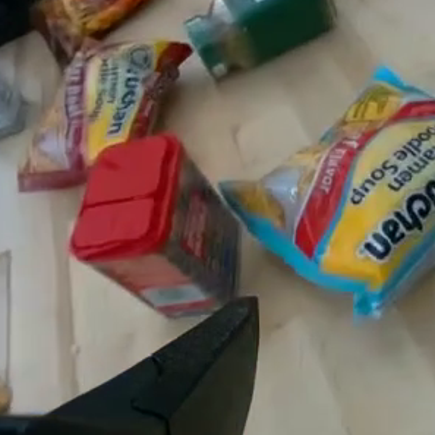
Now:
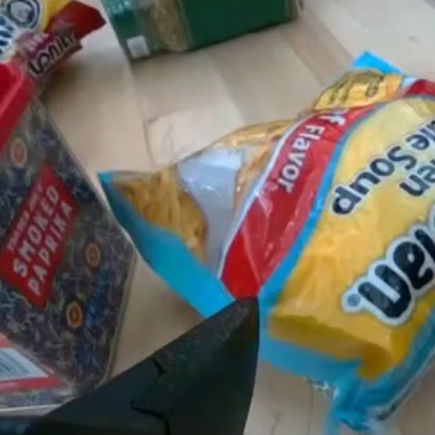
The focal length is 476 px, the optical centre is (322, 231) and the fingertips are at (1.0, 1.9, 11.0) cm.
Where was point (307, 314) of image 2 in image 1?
[338, 260]
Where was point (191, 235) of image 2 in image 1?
[276, 219]
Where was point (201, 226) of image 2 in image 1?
[281, 214]
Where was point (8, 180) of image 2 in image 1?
[180, 199]
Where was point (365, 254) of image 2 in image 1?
[367, 226]
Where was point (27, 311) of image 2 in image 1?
[197, 265]
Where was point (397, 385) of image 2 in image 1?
[384, 293]
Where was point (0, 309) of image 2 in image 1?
[187, 266]
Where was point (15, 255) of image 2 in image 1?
[188, 237]
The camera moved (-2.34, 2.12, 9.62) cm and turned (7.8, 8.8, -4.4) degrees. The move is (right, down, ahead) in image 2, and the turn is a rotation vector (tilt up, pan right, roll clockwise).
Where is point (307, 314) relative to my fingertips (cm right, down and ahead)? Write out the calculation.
Same point in image 1: (338, 260)
Lens distortion: small
With the camera's turn undone = (338, 260) rotated by (-7.8, -8.8, 4.4) degrees = (259, 325)
Shift in x = 259 − 307 = -48 px
Pixels from centre = 259 − 322 = -63 px
Depth = (focal length × move right − pixels from centre × move ahead) ÷ shift = (476 × (-2.34) − (-63) × 9.62) ÷ (-48) = (-1113.84 − (-606.06)) ÷ (-48) = -507.78 ÷ (-48) = 10.6 cm
Right of the camera = (x − centre x) × depth ÷ focal length = (307 − 322) × 10.6 ÷ 476 = -0.3 cm
Down from the camera = (y − centre y) × depth ÷ focal length = (314 − 231) × 10.6 ÷ 476 = 1.8 cm
From the fingertips = (right, down, depth) − fingertips = (-0.3, 1.8, 10.6) − (1.0, 1.9, 11.0) = (-1.3, -0.1, -0.4) cm
Is that point where the fingertips would close? yes
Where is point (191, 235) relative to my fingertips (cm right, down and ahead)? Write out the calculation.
Same point in image 1: (276, 219)
Lens distortion: small
With the camera's turn undone = (276, 219) rotated by (-7.8, -8.8, 4.4) degrees = (199, 278)
Shift in y = 278 − 235 = 43 px
Pixels from centre = 278 − 231 = 47 px
Depth = (focal length × move down − pixels from centre × move ahead) ÷ shift = (476 × 2.12 − 47 × 9.62) ÷ 43 = (1009.12 − 452.14) ÷ 43 = 556.98 ÷ 43 = 13.0 cm
Right of the camera = (x − centre x) × depth ÷ focal length = (191 − 322) × 13.0 ÷ 476 = -3.6 cm
Down from the camera = (y − centre y) × depth ÷ focal length = (235 − 231) × 13.0 ÷ 476 = 0.1 cm
From the fingertips = (right, down, depth) − fingertips = (-3.6, 0.1, 13.0) − (1.0, 1.9, 11.0) = (-4.6, -1.8, 2.0) cm
Is that point where the fingertips would close? no
